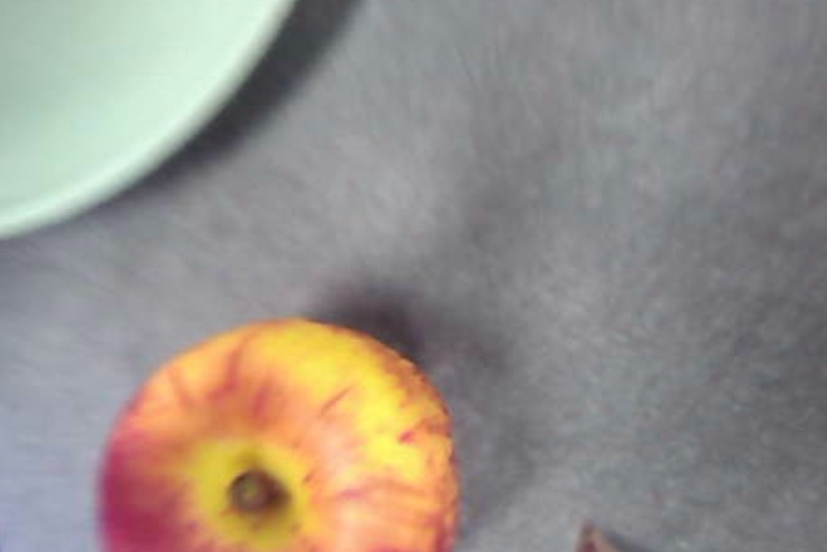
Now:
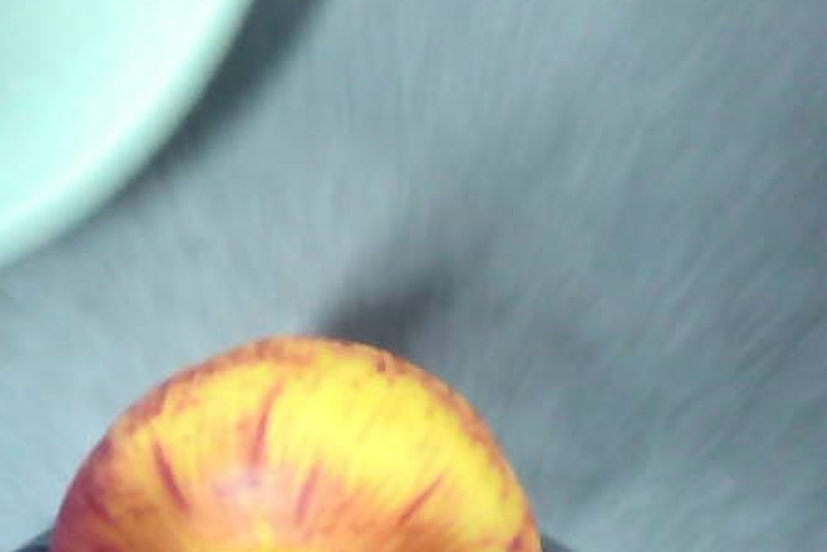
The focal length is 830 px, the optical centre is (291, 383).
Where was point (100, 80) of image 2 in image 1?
[152, 78]
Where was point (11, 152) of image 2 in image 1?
[69, 136]
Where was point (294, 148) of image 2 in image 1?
[315, 148]
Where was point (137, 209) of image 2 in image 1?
[174, 193]
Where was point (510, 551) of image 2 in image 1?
moved
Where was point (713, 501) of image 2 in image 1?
[663, 472]
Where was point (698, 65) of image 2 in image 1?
[663, 97]
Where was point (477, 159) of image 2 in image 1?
[472, 166]
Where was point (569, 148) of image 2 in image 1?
[551, 161]
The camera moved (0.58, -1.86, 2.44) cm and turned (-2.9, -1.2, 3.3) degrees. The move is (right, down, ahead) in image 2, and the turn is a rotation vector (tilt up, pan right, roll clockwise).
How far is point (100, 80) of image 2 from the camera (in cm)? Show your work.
Same point in image 1: (152, 78)
Lens distortion: small
Corrected for the turn = (152, 78) rotated by (2.9, 1.2, -3.3) degrees = (148, 39)
Disparity in x = 148 - 100 = 48 px
Pixels from centre = 148 - 291 = -143 px
Depth = (focal length · move right - pixels from centre · move ahead) / disparity = (830 · 0.58 - (-143) · 2.44) / 48 = (481.4 - (-348.92)) / 48 = 830.32 / 48 = 17.3 cm
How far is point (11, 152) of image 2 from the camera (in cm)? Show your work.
Same point in image 1: (69, 136)
Lens distortion: small
Corrected for the turn = (69, 136) rotated by (2.9, 1.2, -3.3) degrees = (69, 104)
Disparity in x = 69 - 11 = 58 px
Pixels from centre = 69 - 291 = -222 px
Depth = (focal length · move right - pixels from centre · move ahead) / disparity = (830 · 0.58 - (-222) · 2.44) / 58 = (481.4 - (-541.68)) / 58 = 1023.08 / 58 = 17.6 cm
